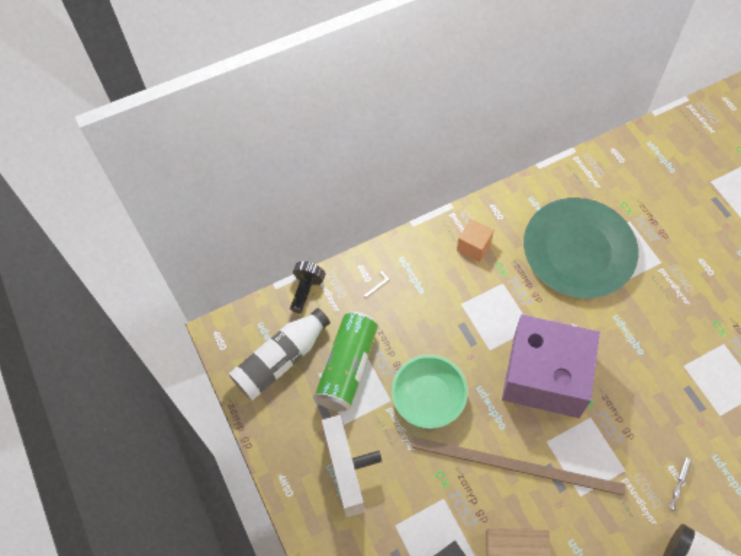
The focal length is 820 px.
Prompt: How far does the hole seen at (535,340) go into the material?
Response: 0.037 m

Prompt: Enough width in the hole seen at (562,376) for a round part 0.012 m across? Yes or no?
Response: yes

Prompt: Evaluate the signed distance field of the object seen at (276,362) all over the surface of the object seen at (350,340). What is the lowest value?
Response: 0.015 m

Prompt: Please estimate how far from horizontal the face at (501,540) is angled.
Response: 0°

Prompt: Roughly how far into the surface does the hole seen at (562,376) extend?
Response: 0.008 m

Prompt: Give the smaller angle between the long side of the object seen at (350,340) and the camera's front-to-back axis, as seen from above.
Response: 21°

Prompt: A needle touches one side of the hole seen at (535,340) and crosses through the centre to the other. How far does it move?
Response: 0.022 m

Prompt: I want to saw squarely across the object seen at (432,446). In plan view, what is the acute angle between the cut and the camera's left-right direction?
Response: 73°

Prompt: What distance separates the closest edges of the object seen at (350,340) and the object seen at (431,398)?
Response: 0.044 m

